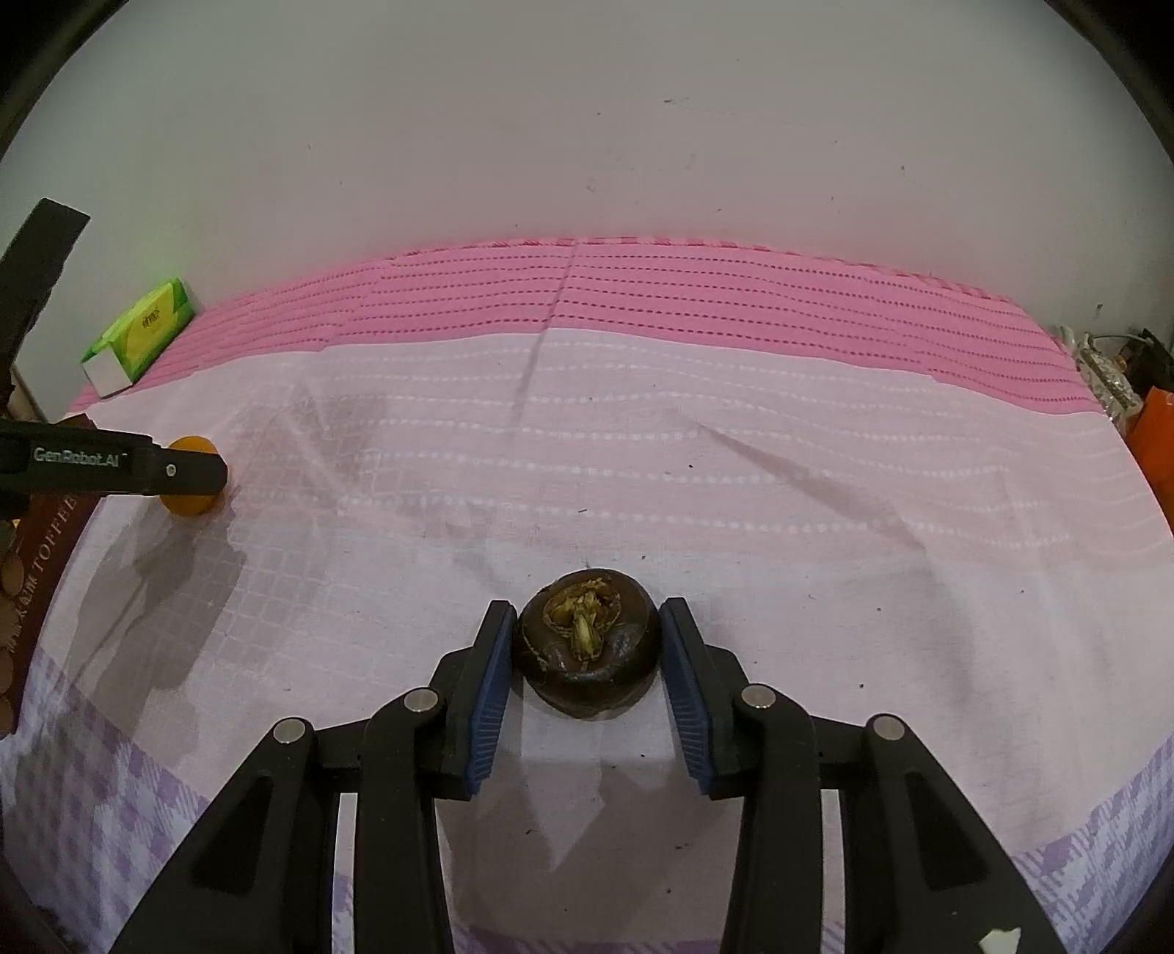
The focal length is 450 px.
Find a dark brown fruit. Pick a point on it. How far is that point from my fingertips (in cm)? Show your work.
Where the fingertips would meet: at (588, 621), depth ≈ 12.9 cm
Dark brown fruit: at (588, 630), depth ≈ 10.4 cm
Ahead = object depth − fingertip depth = 10.4 − 12.9 = -2.5 cm
Right of the fingertips ≈ 0.0 cm
Down from the fingertips ≈ -0.5 cm
Total distance = √(ahead² + right² + down²) = √((-2.5)² + 0.0² + (-0.5)²) = 2.5 cm
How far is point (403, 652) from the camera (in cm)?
12.0
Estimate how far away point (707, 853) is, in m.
0.082
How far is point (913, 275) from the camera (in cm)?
27.5
